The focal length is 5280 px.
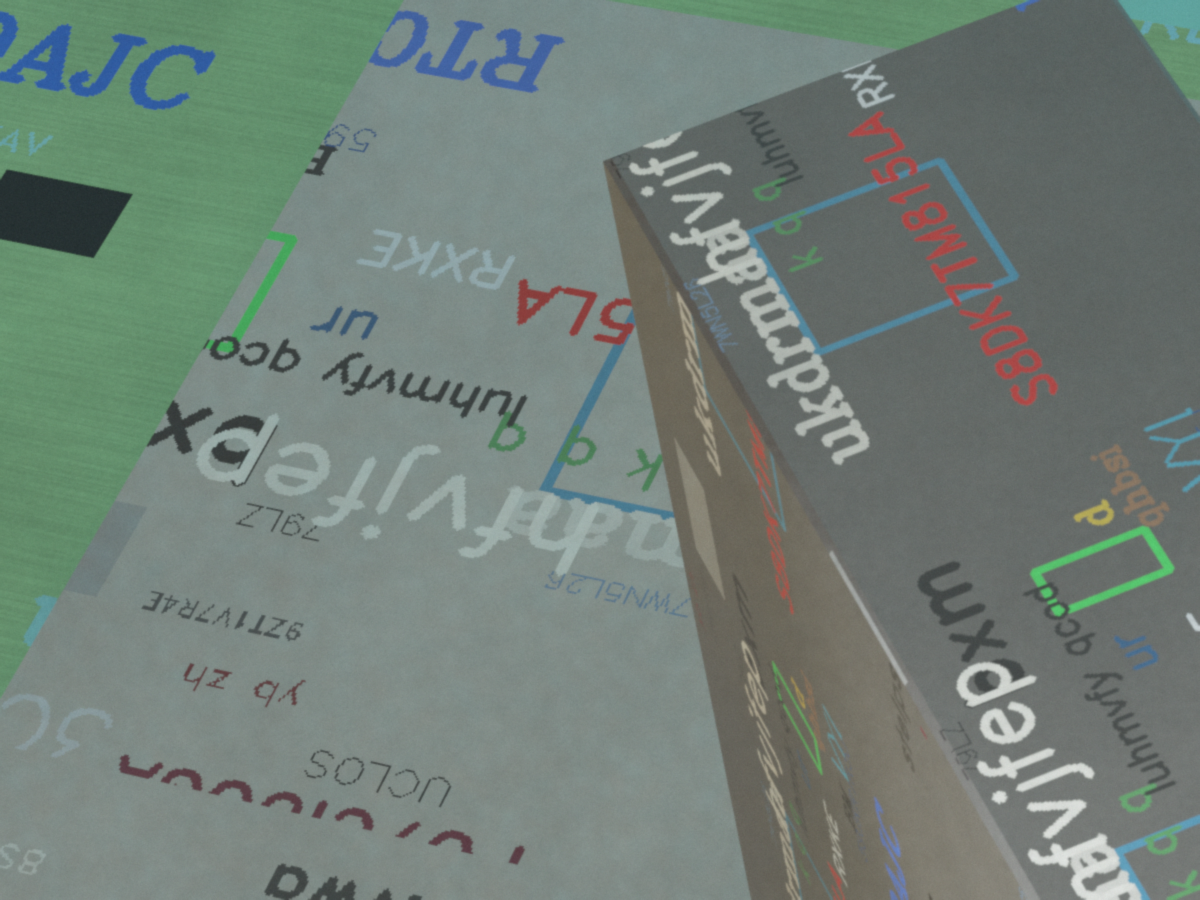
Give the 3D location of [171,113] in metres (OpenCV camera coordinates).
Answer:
(-0.070, -0.055, 0.859)

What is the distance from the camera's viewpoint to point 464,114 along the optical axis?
0.83 meters

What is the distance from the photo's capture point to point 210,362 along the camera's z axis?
80.5 cm

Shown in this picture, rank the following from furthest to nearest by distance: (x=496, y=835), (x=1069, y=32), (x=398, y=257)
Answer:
1. (x=398, y=257)
2. (x=496, y=835)
3. (x=1069, y=32)

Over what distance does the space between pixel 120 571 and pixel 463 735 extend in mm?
64

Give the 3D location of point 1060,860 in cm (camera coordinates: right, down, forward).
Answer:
(4.2, 3.7, 48.1)

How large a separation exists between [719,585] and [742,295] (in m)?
0.06

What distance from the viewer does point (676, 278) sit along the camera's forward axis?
53.8cm

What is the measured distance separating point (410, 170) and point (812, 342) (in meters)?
0.30

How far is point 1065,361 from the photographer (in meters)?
0.52

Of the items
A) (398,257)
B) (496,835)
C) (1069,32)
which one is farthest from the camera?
(398,257)

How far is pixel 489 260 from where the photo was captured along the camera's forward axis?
0.81 metres

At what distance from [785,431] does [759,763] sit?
8.7cm

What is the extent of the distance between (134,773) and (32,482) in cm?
7.2

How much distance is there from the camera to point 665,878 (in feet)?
2.38

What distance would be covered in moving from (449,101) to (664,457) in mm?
259

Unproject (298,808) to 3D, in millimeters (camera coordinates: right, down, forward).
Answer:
(-42, 51, 743)

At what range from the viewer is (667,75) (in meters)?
0.83

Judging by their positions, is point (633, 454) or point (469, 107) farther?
point (469, 107)

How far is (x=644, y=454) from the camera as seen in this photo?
2.557ft

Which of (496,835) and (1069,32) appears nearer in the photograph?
(1069,32)

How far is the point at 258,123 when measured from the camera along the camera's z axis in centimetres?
85.4

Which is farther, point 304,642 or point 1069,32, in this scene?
point 304,642
